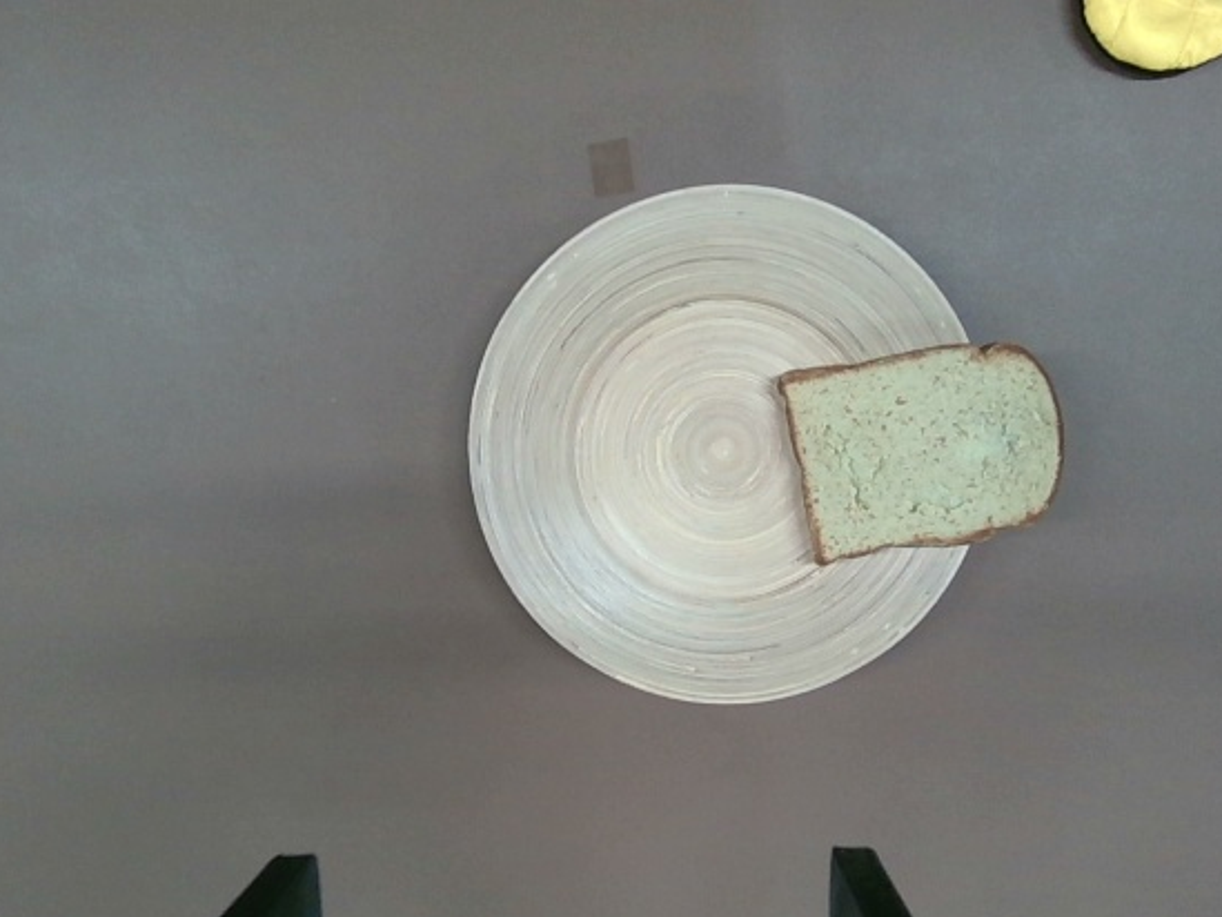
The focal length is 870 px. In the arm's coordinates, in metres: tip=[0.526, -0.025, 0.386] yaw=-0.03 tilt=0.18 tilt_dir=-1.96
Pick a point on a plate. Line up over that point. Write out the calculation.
Plate: at (635, 477)
Where the gripper would land: (656, 485)
Error right in the image: about -0.013 m
Error up in the image: about 0.006 m
Image right, in the arm's axes = (cos(yaw), sin(yaw)) = (cos(-0.03), sin(-0.03)) = (1.000, -0.030)
Image up, in the arm's axes = (-sin(yaw), cos(yaw)) = (0.030, 1.000)
Move = error right * image right + error up * image up = -0.013 * (1.000, -0.030) + 0.006 * (0.030, 1.000) = (-0.013, 0.006) m
Target = tip + move = (0.526, -0.025) + (-0.013, 0.006) = (0.513, -0.019) m
Distance to move = sqrt((-0.013)^2 + 0.006^2) = 0.014 m
Already lined up (within 0.02 m)? 0.014 < 0.02, so yes
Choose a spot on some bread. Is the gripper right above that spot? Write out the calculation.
Bread: at (927, 448)
Where the gripper would land: (656, 485)
Error right in the image: about 0.152 m
Error up in the image: about 0.028 m
Image right, in the arm's axes = (cos(yaw), sin(yaw)) = (cos(-0.03), sin(-0.03)) = (1.000, -0.030)
Image up, in the arm's axes = (-sin(yaw), cos(yaw)) = (0.030, 1.000)
Move = error right * image right + error up * image up = 0.152 * (1.000, -0.030) + 0.028 * (0.030, 1.000) = (0.153, 0.023) m
Target = tip + move = (0.526, -0.025) + (0.153, 0.023) = (0.679, -0.002) m
Distance to move = sqrt(0.153^2 + 0.023^2) = 0.155 m
Lined up (within 0.02 m)? 0.155 >= 0.02, so no
